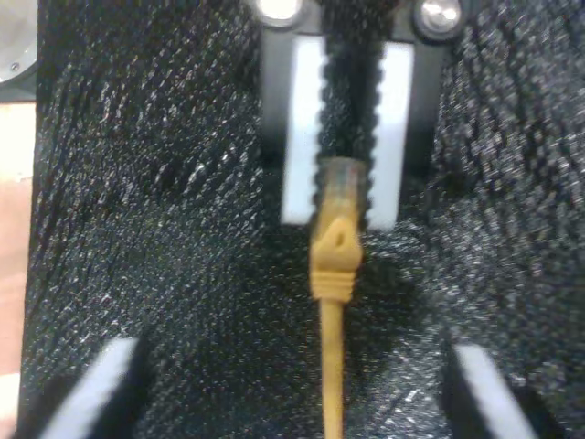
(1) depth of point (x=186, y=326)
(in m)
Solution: 0.395 meters
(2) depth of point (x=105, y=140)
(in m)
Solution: 0.415 meters
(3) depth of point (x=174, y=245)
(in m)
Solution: 0.402 meters
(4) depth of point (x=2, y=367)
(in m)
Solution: 0.462 meters
